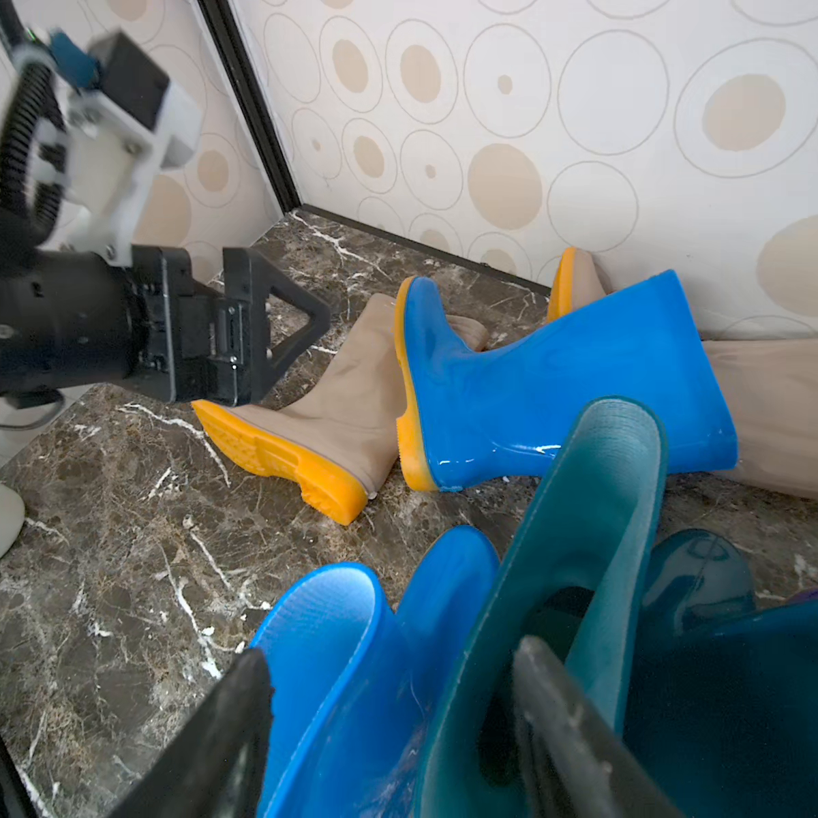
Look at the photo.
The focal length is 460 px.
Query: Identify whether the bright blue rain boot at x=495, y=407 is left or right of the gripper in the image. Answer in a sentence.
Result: The bright blue rain boot at x=495, y=407 lies to the gripper's right.
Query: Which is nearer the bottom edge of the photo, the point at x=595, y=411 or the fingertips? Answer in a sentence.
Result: The fingertips are closer to the bottom edge than the point at x=595, y=411.
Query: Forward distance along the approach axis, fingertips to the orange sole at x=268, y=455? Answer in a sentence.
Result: Ignoring sideways offset, the orange sole at x=268, y=455 is ahead of the fingertips along the gripper's pointing direction by 341 mm.
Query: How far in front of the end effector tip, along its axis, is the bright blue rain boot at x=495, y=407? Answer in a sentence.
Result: Counting only the direction the gripper points, the bright blue rain boot at x=495, y=407 is ahead of the jaw tips by 326 mm.
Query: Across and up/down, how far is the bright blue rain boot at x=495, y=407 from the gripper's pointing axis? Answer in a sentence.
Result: To center the bright blue rain boot at x=495, y=407 on the tool axis, the gripper moves 96 mm right and 106 mm down.
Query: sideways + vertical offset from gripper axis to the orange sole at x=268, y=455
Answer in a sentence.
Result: To center the orange sole at x=268, y=455 on the tool axis, the gripper moves 131 mm left and 168 mm down.
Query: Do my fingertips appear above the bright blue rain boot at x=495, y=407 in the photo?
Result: No.
